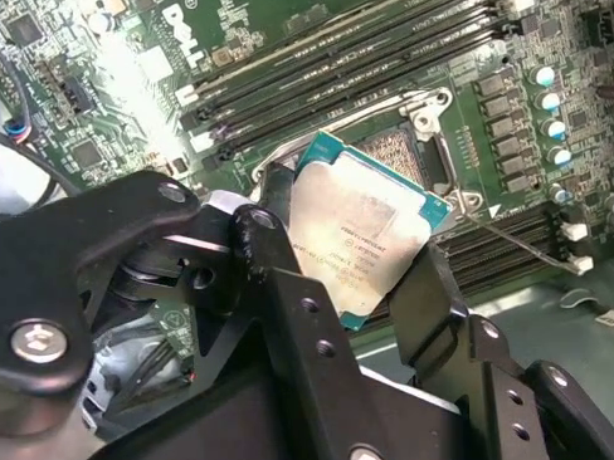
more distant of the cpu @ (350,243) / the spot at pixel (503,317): spot at pixel (503,317)
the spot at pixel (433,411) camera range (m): 0.09
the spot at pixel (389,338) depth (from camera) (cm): 29
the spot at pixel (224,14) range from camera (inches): 9
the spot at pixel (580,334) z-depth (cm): 24
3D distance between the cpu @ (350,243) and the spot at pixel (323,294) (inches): 2
